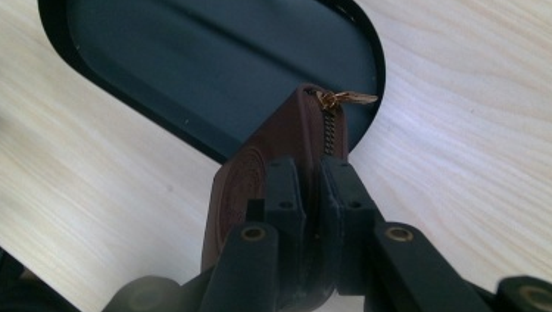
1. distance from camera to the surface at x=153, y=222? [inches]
11.1 in
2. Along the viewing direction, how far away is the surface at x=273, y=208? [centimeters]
8.0 cm
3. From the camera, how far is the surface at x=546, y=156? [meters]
0.230 m
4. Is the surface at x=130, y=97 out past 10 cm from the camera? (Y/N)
Y
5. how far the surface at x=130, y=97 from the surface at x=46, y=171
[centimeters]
11.1 cm
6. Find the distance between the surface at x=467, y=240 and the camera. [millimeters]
241 mm
